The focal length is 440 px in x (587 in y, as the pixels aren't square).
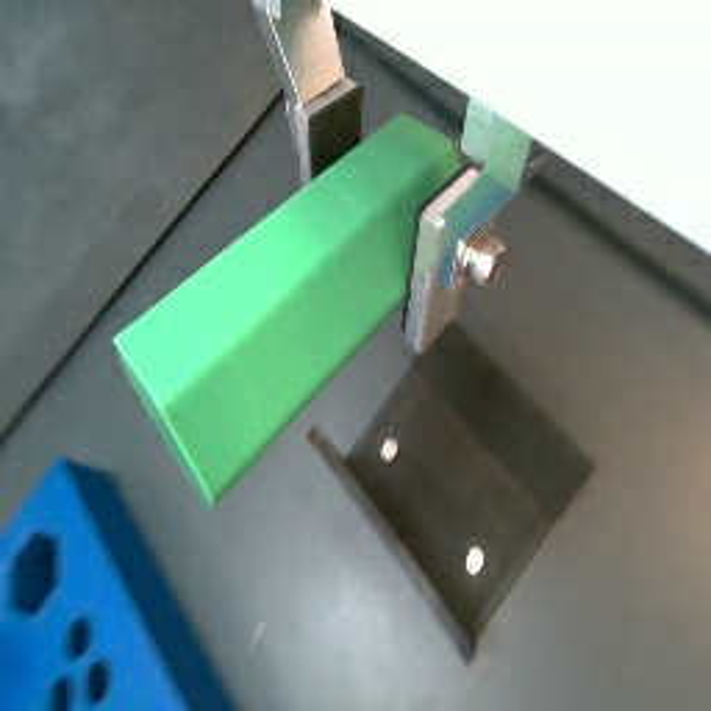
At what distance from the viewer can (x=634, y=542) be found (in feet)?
0.844

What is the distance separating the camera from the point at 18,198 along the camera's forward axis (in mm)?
372

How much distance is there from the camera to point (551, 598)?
0.261m

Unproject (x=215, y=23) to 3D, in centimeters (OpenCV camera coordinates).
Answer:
(-12.1, -23.1, 39.6)

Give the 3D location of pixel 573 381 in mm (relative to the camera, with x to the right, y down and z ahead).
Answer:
(152, 12, 291)

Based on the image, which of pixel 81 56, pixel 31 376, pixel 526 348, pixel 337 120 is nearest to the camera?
pixel 337 120

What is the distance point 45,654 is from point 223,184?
0.316 meters

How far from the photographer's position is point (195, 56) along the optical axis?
39.6cm

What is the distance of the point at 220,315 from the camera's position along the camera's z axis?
105 mm

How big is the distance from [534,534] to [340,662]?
13.8 centimetres

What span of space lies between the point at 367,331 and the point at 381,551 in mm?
194

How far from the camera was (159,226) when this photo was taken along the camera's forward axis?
16.31 inches

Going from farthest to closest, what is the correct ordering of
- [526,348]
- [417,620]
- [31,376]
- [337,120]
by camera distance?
[31,376]
[526,348]
[417,620]
[337,120]

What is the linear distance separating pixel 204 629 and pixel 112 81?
13.83 inches

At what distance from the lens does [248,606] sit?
0.305 metres

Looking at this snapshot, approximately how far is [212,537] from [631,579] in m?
0.279

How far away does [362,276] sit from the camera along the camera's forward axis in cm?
12.5

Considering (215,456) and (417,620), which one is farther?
(417,620)

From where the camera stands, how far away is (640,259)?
302 mm

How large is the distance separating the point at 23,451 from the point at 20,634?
0.153 meters

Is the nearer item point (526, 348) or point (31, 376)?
point (526, 348)

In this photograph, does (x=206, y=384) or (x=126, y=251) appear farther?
(x=126, y=251)

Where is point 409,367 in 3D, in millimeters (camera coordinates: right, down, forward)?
(46, 5, 323)
